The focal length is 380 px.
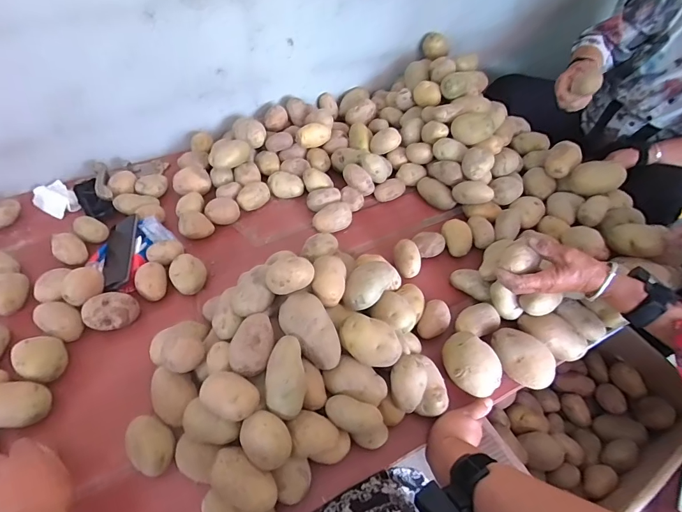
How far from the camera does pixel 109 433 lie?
1.679ft

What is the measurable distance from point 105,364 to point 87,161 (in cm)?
45.4

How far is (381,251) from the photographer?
74.6 centimetres

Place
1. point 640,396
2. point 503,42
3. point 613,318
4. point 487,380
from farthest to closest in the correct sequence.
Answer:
point 503,42
point 640,396
point 613,318
point 487,380

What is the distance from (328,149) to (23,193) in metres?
0.634

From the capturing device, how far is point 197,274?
64.1 cm

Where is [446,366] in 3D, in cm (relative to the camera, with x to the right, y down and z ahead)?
(15.5, 16.2, 56.0)

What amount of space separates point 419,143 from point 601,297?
1.501ft

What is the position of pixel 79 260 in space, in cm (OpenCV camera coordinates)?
(-45.7, 0.8, 66.6)

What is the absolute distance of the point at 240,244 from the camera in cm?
72.5

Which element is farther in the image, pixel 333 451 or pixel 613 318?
pixel 613 318

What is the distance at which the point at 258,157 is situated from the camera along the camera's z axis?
83.0 centimetres

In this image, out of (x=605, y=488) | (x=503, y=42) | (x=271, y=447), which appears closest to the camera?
(x=271, y=447)

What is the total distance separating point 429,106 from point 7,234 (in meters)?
0.873

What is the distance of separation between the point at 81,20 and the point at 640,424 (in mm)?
1256

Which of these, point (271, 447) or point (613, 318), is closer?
point (271, 447)

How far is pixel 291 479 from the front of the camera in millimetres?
453

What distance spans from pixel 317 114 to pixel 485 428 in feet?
2.375

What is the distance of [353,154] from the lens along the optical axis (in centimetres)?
79.8

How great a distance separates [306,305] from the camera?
0.504 m

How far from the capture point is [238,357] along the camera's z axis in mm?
466

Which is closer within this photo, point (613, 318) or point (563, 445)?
point (613, 318)

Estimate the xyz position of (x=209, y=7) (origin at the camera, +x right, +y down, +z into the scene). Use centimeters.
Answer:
(-24.6, -46.4, 71.4)
